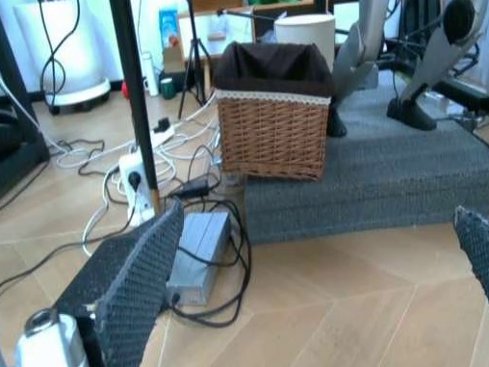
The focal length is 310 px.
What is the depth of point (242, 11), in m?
2.025
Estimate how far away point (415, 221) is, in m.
0.913
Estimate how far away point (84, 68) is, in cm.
199.5
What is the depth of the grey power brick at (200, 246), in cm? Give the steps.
Actual size ≈ 25.0 cm
Edge pixels: (185, 305), (210, 211)
Apparent size = √((210 − 185)² + (305 − 211)²) = 97 px
Depth = focal length × actual size ÷ apparent size = 310 × 25.0 ÷ 97 = 79.9 cm
